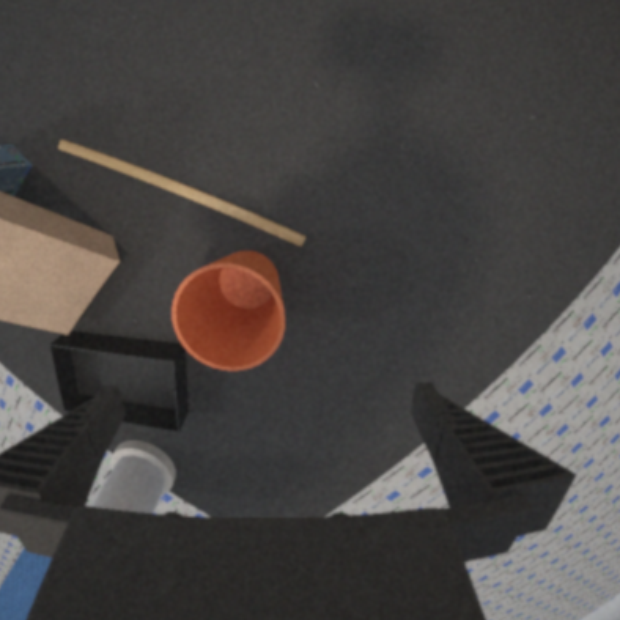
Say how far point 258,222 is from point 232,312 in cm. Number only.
9
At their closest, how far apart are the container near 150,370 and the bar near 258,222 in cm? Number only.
15
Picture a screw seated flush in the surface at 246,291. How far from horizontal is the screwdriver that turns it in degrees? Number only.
90
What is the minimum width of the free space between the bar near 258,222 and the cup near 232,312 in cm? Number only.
2
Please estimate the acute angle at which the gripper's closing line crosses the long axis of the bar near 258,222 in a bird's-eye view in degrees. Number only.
24
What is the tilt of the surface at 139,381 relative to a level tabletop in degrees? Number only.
0
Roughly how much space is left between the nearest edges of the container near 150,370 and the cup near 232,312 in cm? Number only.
6
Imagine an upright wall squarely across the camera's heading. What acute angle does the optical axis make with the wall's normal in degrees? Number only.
69
